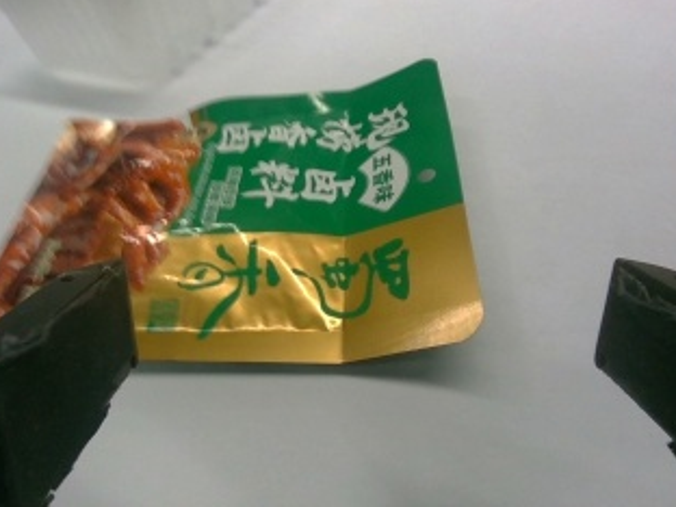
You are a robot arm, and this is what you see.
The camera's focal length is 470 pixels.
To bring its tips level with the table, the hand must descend 79 millimetres.
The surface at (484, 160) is 0 millimetres above the table.
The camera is 170 millimetres above the table.
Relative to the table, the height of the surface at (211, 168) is 18 millimetres.
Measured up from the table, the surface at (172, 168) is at 17 millimetres.
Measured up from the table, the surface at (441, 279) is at 23 millimetres.
